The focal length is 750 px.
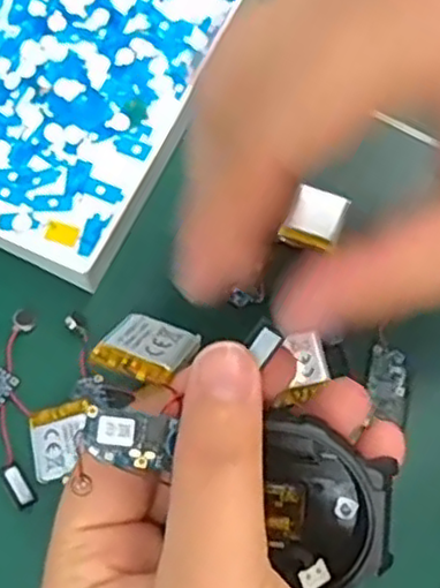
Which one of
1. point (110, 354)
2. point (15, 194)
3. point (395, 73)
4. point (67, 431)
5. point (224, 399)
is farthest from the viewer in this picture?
point (15, 194)

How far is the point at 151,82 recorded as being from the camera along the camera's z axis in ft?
0.95

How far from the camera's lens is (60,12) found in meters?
0.29

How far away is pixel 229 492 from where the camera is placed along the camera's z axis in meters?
0.16

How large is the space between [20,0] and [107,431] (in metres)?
0.20

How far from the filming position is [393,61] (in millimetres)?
136

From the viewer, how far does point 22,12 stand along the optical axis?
294mm

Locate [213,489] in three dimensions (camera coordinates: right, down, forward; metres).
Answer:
(-0.001, 0.041, 0.159)

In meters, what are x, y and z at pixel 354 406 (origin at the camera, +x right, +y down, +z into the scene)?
(0.032, 0.027, 0.185)

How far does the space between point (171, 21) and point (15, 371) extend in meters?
0.15

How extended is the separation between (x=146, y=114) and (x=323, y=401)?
0.15 m

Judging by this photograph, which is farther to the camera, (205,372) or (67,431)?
(67,431)

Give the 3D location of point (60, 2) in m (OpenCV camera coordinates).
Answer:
(-0.064, -0.116, 0.295)

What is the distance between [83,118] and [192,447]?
16.3 centimetres

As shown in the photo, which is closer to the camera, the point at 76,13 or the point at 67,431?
the point at 67,431

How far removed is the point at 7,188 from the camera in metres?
0.28

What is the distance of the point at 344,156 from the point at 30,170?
0.17m

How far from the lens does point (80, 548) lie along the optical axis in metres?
0.18

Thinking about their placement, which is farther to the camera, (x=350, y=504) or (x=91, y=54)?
(x=91, y=54)

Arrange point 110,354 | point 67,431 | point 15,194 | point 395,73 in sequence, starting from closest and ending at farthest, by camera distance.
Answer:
point 395,73 < point 110,354 < point 67,431 < point 15,194

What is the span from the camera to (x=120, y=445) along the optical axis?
170 mm

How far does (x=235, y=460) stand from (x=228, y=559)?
2.0 cm

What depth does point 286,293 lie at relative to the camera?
0.17 m
